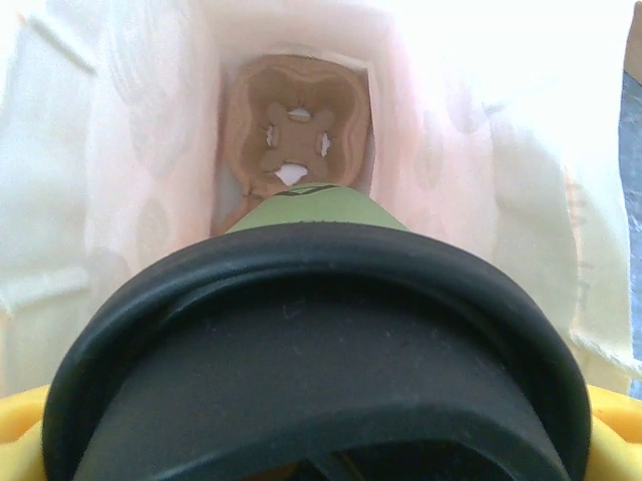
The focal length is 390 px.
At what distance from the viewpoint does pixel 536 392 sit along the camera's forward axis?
68 millimetres

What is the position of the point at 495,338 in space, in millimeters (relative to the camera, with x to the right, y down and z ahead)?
(29, 17, 66)

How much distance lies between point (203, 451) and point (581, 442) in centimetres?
5.6

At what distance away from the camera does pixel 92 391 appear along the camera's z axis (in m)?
0.065

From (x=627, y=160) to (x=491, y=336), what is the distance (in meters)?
0.381

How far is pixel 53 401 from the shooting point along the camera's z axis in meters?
0.063

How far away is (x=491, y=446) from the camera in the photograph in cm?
4.9

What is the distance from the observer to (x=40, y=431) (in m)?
0.062

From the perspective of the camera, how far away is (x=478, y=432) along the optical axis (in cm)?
4.8

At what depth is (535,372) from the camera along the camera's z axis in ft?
0.218

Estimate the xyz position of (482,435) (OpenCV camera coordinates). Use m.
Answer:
(0.019, 0.025, 0.048)

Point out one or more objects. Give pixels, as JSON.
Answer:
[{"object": "pale paper bag", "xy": [120, 151]}, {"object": "black-lidded dark green paper cup", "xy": [316, 302]}]

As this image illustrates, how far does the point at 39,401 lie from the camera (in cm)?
7.0

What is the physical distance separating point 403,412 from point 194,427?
25 millimetres

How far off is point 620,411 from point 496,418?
3.5cm
